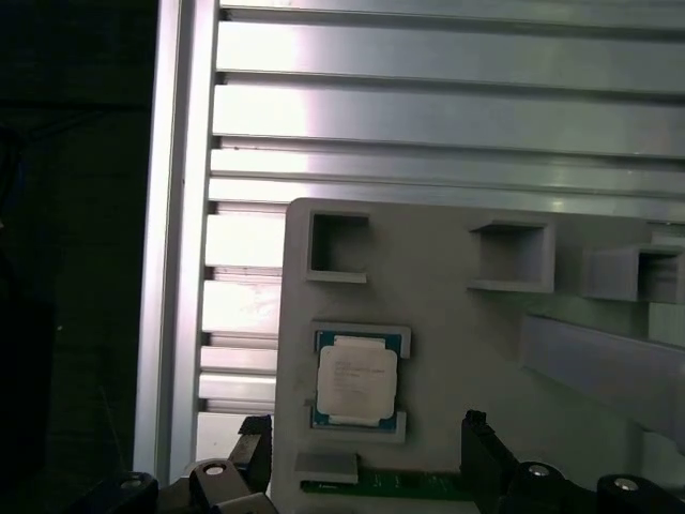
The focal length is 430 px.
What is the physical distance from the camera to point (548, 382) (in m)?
0.249

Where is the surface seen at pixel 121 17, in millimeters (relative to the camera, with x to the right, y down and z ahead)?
(-571, -636, 1095)

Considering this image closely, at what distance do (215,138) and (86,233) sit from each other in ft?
3.376

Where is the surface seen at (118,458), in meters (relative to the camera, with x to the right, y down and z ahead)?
(-0.577, 0.513, 1.092)

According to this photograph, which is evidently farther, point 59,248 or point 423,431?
point 59,248

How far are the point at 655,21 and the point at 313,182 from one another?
0.233 m

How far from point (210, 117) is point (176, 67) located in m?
0.036

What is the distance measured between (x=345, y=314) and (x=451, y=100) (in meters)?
0.145

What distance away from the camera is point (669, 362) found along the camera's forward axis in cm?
13.5

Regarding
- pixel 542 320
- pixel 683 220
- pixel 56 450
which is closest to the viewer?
pixel 542 320

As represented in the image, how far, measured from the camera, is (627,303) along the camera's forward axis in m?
0.251

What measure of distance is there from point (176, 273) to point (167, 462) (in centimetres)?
11.5

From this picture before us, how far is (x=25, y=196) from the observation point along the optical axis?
43.58 inches

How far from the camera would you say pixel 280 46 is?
0.260 metres

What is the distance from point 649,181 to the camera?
0.846 ft

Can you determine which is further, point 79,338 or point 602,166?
point 79,338

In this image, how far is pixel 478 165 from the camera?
259 millimetres

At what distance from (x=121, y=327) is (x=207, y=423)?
3.206ft

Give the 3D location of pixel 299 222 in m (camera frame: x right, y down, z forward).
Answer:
(-0.024, -0.023, 0.251)

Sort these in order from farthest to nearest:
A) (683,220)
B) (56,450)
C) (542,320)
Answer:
(56,450)
(683,220)
(542,320)

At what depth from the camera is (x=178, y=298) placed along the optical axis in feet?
0.846

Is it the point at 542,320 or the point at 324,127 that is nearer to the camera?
the point at 542,320

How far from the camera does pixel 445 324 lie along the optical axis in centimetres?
24.9
